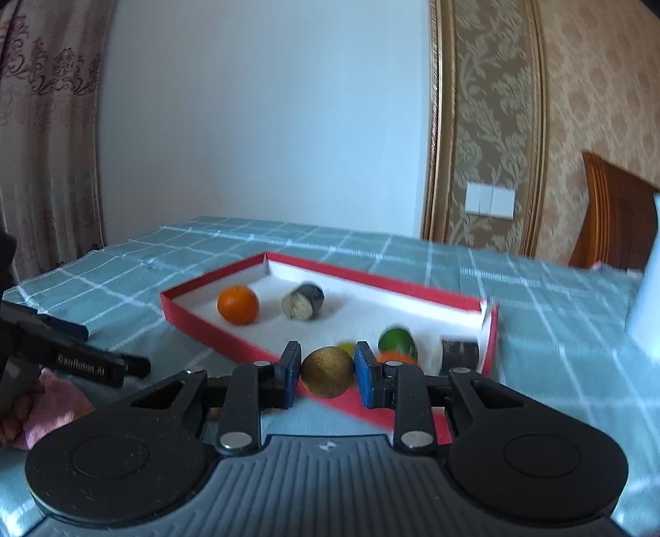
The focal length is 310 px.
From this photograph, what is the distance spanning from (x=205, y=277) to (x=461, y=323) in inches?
12.11

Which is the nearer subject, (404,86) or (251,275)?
(251,275)

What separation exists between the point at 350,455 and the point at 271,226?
716 mm

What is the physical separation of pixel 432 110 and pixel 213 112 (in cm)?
69.8

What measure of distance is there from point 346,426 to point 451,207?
0.804 meters

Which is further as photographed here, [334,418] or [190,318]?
[190,318]

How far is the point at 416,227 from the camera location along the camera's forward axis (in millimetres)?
922

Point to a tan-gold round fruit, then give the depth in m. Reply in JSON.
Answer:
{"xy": [328, 372], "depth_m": 0.132}

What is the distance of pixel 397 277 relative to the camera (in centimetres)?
46.9

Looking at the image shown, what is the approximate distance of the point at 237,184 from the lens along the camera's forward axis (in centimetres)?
96.2

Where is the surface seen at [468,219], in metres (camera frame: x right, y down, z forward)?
(0.431, -0.171, 0.859)

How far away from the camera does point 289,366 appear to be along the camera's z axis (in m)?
0.105

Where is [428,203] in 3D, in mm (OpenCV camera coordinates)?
(295, -209, 846)

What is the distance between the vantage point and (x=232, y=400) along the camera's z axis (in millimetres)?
71

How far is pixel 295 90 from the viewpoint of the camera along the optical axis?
842 mm

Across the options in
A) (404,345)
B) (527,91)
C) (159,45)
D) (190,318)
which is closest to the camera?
(404,345)

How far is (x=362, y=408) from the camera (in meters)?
0.195

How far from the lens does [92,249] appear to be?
1.000 metres
